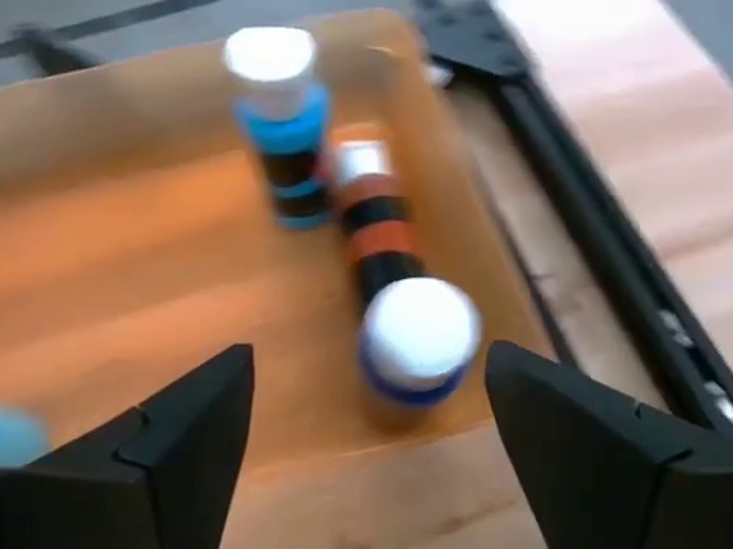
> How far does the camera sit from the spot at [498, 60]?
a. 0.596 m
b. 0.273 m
b
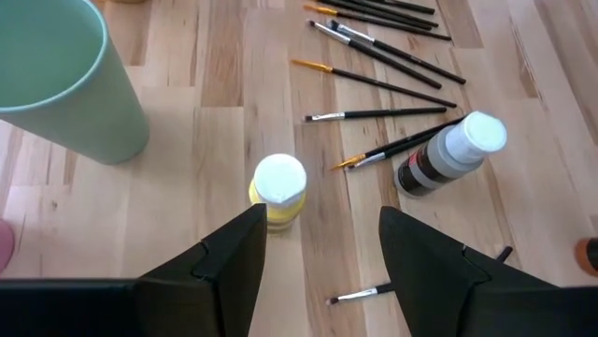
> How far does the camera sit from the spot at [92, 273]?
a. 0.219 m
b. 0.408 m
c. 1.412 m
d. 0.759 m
a
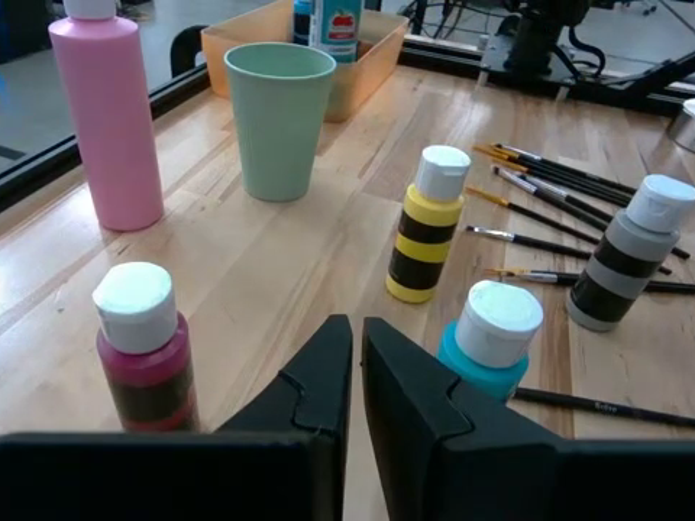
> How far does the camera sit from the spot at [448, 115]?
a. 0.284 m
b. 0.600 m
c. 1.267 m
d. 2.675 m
b
